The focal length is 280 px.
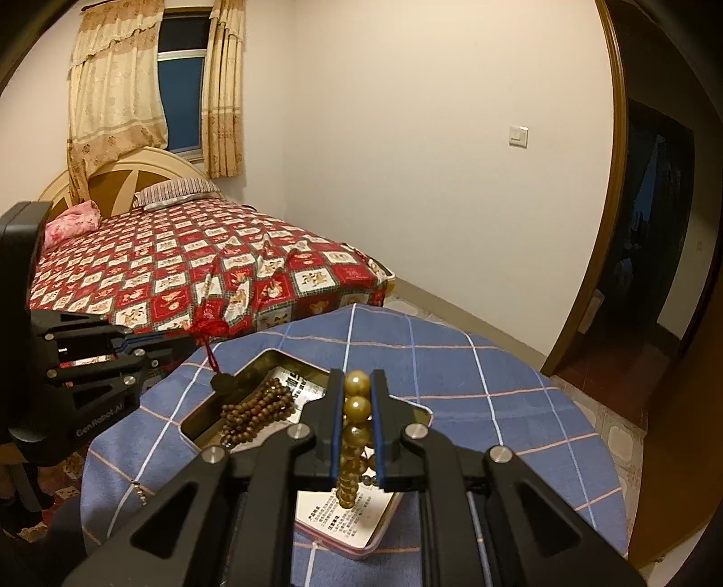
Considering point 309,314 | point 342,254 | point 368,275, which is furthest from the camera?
point 342,254

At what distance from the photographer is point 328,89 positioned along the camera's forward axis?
1.531m

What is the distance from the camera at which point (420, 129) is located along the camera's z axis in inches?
48.14

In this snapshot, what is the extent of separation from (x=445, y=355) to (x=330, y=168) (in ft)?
6.059

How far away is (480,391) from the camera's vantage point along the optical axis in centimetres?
31.4

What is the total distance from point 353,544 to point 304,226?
239.4 centimetres

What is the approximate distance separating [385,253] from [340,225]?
1.494 ft

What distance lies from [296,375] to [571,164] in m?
1.252

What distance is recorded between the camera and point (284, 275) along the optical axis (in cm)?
56.6

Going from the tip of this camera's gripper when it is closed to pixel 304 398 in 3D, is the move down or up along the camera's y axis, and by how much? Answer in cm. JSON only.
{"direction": "down", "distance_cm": 6.7}

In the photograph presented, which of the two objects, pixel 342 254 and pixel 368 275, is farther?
pixel 342 254

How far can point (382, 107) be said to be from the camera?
1.326 m

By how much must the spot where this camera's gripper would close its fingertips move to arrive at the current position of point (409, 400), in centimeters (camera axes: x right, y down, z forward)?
(6.4, 7.2, 17.8)

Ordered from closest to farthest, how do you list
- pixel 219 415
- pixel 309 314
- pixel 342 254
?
pixel 219 415
pixel 309 314
pixel 342 254

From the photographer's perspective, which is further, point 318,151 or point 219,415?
point 318,151

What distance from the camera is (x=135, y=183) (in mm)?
1425

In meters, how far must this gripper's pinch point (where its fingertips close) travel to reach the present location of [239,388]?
0.201

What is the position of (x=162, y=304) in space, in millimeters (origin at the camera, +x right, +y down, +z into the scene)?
(-368, -7, 443)

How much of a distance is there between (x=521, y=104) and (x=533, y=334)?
3.621 feet

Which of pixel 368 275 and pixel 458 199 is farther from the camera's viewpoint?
pixel 458 199

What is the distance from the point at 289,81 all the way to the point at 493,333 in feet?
8.267

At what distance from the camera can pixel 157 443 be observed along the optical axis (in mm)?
215

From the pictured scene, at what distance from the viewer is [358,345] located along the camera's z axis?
0.386 meters

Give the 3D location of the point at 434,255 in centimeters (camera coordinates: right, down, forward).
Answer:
(44.8, -28.9, 147.3)

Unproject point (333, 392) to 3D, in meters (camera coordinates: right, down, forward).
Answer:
(-0.008, 0.032, 0.103)

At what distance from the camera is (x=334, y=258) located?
2.217 ft

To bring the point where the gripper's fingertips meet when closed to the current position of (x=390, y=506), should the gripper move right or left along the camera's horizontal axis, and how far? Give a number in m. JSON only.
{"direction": "right", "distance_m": 0.027}
